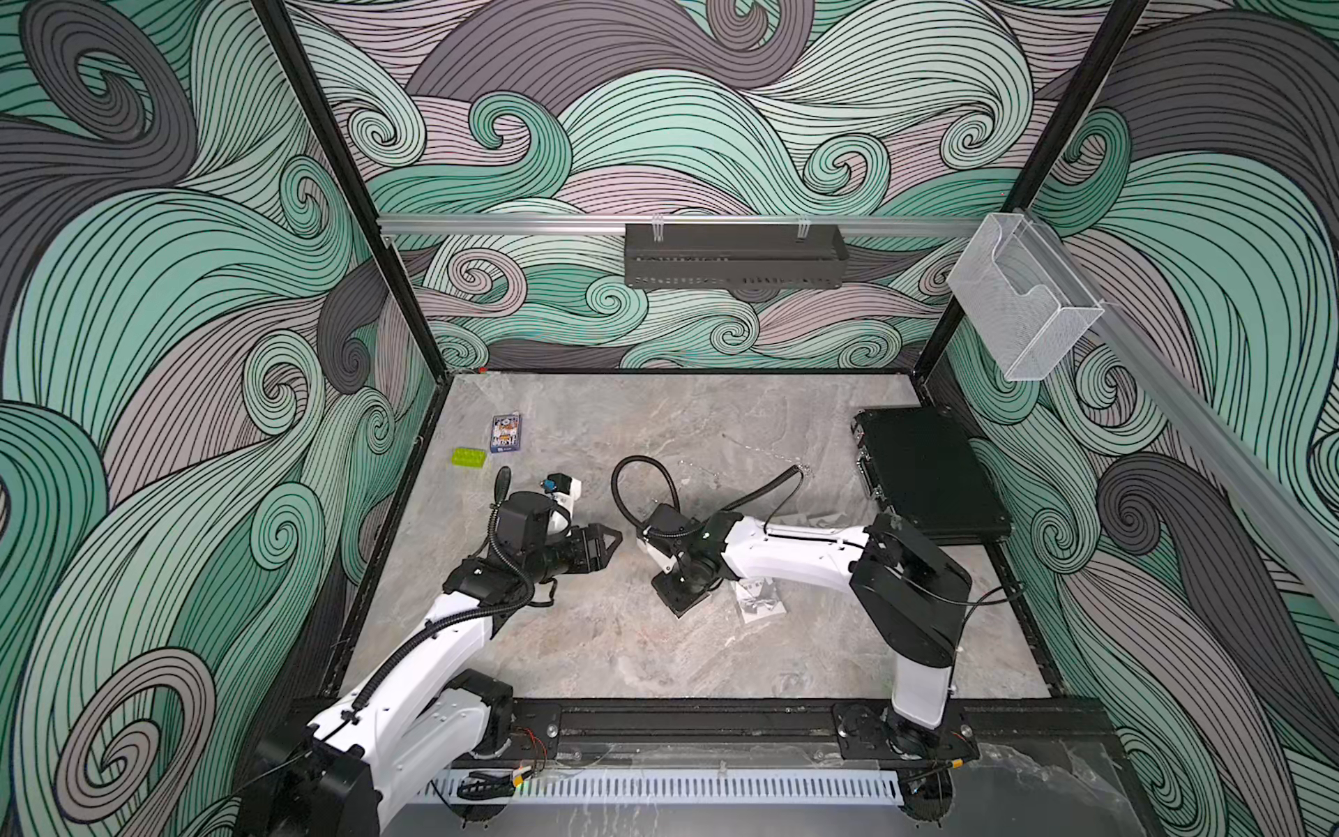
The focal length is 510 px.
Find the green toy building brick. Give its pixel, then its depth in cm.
(473, 459), 105.5 cm
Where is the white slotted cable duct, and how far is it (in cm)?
(803, 783), 71.4 cm
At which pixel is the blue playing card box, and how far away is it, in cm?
(506, 429), 110.4 cm
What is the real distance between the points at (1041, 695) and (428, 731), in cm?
88.8
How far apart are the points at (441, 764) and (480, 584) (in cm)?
19.4
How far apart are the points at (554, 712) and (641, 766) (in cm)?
14.9
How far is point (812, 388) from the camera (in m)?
1.204
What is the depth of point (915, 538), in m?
0.501
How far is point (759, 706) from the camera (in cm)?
77.9
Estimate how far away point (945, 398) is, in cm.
119.3
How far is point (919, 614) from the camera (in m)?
0.467
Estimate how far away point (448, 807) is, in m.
0.690
